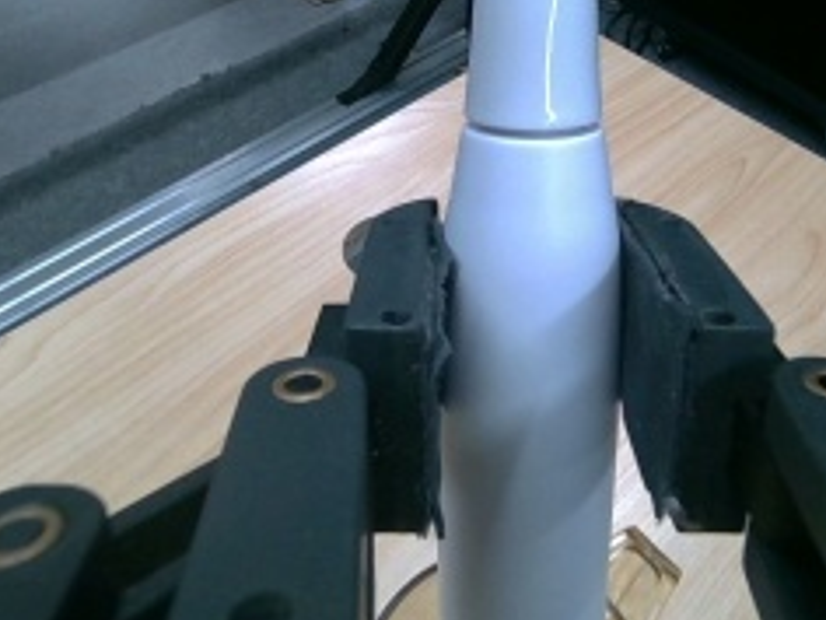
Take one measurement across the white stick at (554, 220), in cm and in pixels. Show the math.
Physical size ≈ 2.0 cm
Opposite edges: (449, 219), (613, 222)
Size in pixels = √((613 − 449)² + (222 − 219)²) = 164 px
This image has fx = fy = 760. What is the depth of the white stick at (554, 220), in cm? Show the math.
Distance from the camera = focal length × physical size / size in pixels = 760 × 2.0 / 164 = 9.3 cm
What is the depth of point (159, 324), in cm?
38.3
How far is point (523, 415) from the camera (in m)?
0.094
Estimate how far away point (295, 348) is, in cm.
37.5
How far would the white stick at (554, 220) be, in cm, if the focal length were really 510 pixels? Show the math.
Distance from the camera = focal length × physical size / size in pixels = 510 × 2.0 / 164 = 6.2 cm
